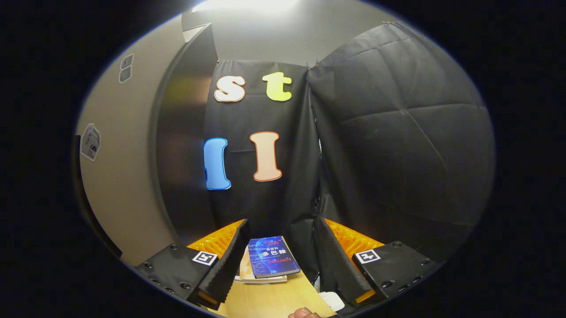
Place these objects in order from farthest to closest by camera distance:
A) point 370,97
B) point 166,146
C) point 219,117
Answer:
point 219,117
point 370,97
point 166,146

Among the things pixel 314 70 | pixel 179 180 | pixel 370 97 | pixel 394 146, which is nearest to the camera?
pixel 179 180

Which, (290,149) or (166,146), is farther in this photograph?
(290,149)

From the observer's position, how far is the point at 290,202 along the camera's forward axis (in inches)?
33.77

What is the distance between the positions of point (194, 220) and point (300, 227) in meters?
0.70

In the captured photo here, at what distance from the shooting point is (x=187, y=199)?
0.31 m

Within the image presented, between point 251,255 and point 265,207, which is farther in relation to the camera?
point 265,207

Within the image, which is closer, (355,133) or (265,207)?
(355,133)

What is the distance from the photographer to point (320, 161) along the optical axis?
82.7 cm

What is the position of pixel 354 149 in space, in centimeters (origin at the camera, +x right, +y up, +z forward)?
(29.5, 6.1, 53.6)

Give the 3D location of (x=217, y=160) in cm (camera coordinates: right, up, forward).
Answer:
(-34.2, 1.0, 66.9)

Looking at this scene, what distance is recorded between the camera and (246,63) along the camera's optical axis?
0.75 meters

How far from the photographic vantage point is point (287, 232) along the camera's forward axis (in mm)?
865

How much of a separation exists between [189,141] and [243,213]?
583mm

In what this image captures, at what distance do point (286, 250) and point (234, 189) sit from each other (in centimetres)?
45.7

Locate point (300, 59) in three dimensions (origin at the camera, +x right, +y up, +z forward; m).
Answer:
(0.138, 0.987, 0.894)

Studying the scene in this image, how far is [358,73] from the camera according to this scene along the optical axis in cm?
43.5

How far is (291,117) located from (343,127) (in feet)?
1.26

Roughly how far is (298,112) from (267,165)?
44.5 cm

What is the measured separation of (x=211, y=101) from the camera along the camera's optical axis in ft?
2.18

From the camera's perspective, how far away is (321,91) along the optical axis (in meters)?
0.73

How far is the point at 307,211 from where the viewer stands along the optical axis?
0.83 meters

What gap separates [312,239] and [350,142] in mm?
731
